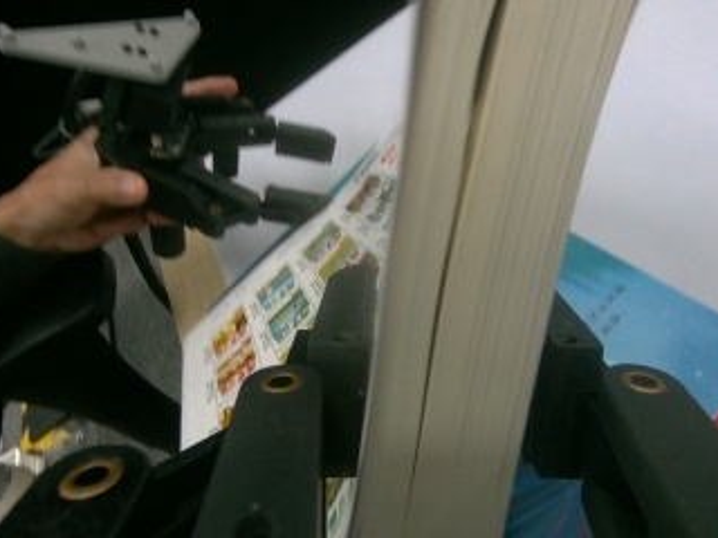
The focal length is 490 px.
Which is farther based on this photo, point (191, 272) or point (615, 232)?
point (191, 272)

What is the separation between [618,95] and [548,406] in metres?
0.32

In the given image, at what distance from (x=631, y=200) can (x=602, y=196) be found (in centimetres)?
1.6

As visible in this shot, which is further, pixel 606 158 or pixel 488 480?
pixel 606 158

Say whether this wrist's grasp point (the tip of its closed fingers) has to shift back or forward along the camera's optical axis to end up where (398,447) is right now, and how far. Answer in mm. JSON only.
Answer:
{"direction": "back", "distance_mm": 43}

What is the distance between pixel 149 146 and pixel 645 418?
284 mm

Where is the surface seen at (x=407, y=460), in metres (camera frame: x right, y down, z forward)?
(0.007, 0.027, 0.069)

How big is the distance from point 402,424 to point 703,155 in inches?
11.44

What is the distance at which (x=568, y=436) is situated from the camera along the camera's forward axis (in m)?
0.07

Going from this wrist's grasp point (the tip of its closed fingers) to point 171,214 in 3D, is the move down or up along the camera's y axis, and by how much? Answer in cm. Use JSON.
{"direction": "up", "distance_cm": 3.8}

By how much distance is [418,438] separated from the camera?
0.225ft

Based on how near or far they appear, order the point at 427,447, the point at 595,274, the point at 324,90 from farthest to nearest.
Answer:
the point at 324,90 → the point at 595,274 → the point at 427,447

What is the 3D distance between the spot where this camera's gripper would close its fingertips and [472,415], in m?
0.05

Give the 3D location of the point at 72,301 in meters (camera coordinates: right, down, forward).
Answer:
(-0.214, 0.024, 0.377)

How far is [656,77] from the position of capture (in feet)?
1.02

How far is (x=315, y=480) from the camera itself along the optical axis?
52mm

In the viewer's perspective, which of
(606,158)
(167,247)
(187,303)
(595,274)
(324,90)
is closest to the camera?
(595,274)

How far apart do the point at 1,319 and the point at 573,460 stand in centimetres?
40.6

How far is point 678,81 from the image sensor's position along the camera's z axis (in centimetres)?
30.1

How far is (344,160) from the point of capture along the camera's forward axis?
407 mm

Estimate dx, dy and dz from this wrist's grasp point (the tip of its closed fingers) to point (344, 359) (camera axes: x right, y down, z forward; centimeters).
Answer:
(-1.8, 0.7, -3.7)

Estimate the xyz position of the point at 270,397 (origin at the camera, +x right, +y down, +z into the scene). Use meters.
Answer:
(-0.012, 0.018, 0.067)

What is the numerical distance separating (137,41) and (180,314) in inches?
9.10

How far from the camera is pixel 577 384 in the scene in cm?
7.3

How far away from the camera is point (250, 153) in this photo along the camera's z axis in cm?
47.3

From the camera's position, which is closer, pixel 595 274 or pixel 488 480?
pixel 488 480

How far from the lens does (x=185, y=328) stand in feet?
1.35
